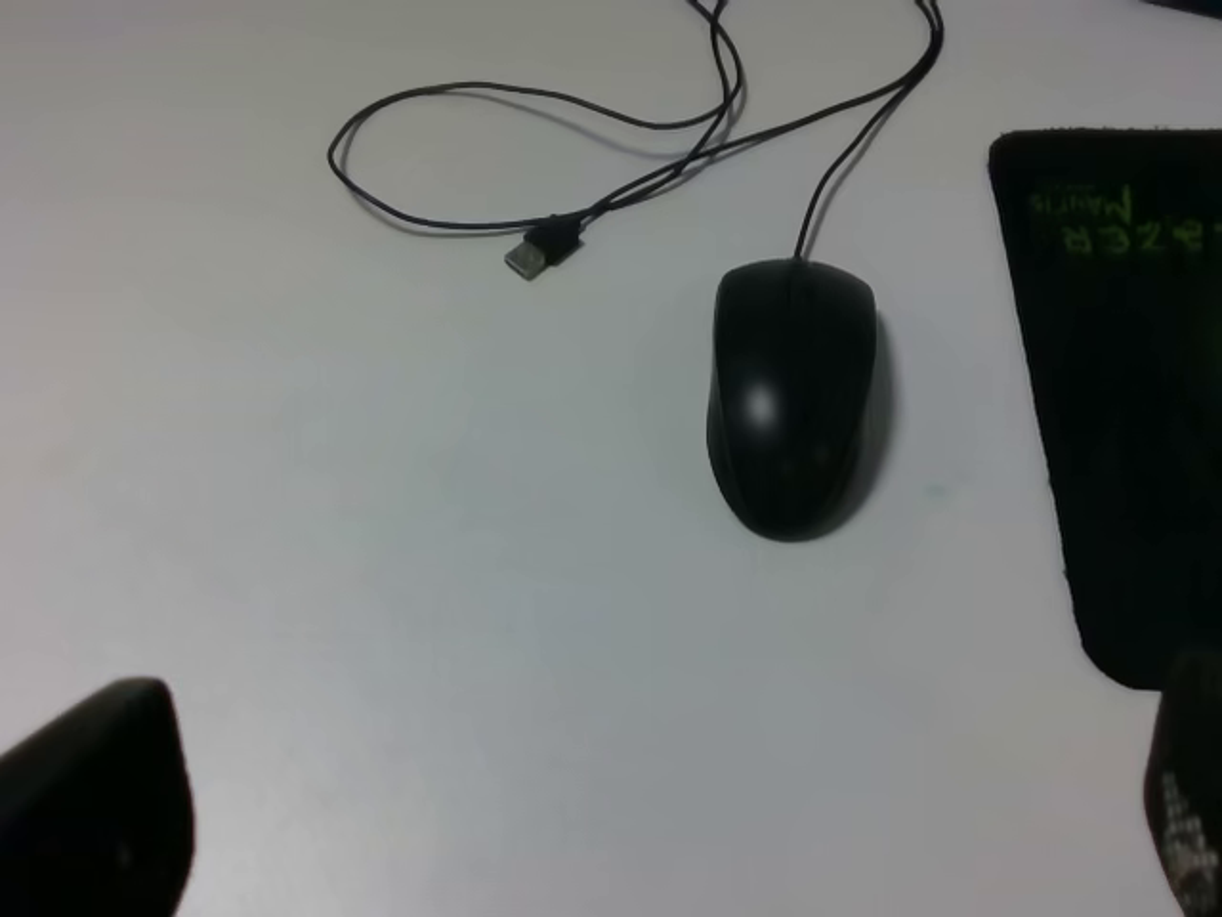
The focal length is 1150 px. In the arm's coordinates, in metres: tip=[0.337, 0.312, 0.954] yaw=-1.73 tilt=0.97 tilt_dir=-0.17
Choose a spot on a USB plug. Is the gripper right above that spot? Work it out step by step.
USB plug: at (541, 247)
Going straight down, the gripper lands: below the picture
Gap right in the picture ≈ -0.029 m
Gap up in the picture ≈ 0.279 m
Picture right, in the arm's axes = (cos(yaw), sin(yaw)) = (cos(-1.73), sin(-1.73)) = (-0.159, -0.987)
Picture up, in the arm's axes = (-sin(yaw), cos(yaw)) = (0.987, -0.159)
Move = gap right × picture right + gap up × picture up = -0.029 × (-0.159, -0.987) + 0.279 × (0.987, -0.159) = (0.280, -0.016) m
Goal = tip + move = (0.337, 0.312) + (0.280, -0.016) = (0.617, 0.296) m
Distance to move = √(0.280² + (-0.016)²) = 0.280 m
Lined up (within 0.02 m)? 0.280 ≥ 0.02, so no
